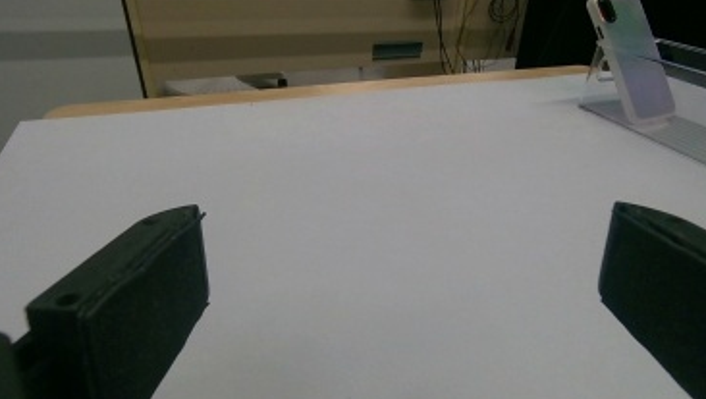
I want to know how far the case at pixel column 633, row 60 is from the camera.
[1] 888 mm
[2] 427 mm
2
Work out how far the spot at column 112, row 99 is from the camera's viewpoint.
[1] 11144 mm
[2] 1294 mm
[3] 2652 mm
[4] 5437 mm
2
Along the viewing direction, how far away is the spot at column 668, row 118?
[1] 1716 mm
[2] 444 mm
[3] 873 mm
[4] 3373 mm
2
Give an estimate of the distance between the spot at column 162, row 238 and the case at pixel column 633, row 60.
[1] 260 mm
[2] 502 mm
2
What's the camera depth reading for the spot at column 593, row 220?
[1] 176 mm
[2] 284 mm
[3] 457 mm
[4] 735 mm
2
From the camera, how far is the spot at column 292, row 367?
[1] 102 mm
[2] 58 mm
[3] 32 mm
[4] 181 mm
4
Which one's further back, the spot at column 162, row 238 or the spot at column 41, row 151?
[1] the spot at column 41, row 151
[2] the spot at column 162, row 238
1
